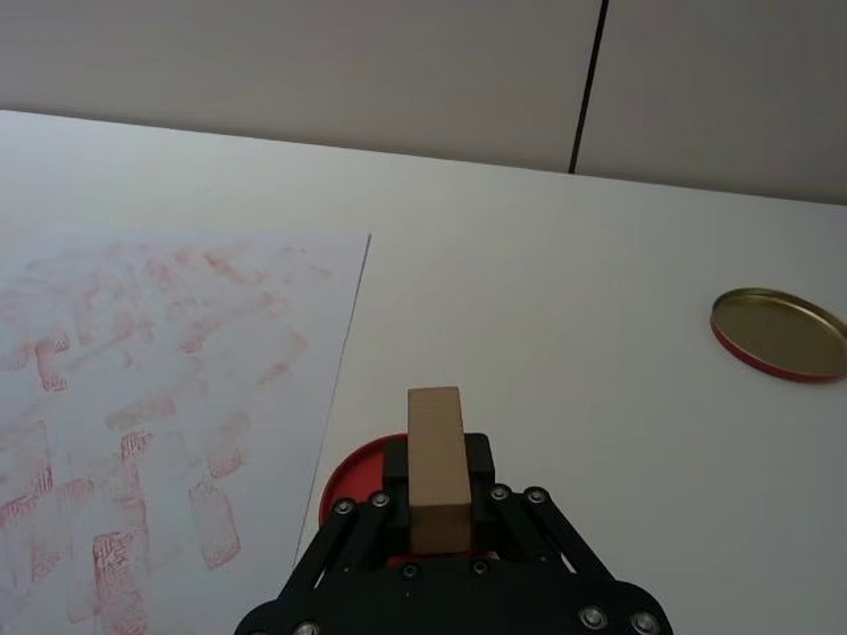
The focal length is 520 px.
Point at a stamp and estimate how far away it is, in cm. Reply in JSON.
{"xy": [437, 457], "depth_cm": 15.1}
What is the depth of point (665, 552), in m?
0.18
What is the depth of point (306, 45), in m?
0.41
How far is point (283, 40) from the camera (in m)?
0.41
